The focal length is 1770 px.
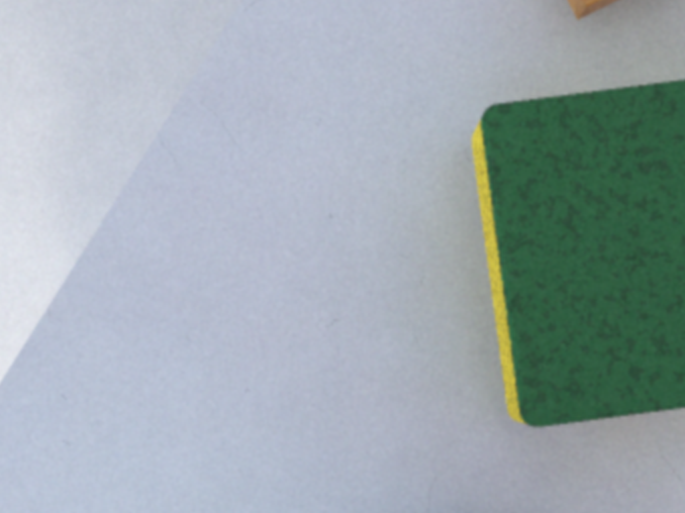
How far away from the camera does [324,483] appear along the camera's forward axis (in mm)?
425

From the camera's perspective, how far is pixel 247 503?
425mm

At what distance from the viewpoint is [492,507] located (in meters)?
0.425

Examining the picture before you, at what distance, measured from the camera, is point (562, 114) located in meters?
0.392

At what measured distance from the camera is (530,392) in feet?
1.272

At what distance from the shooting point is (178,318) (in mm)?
428
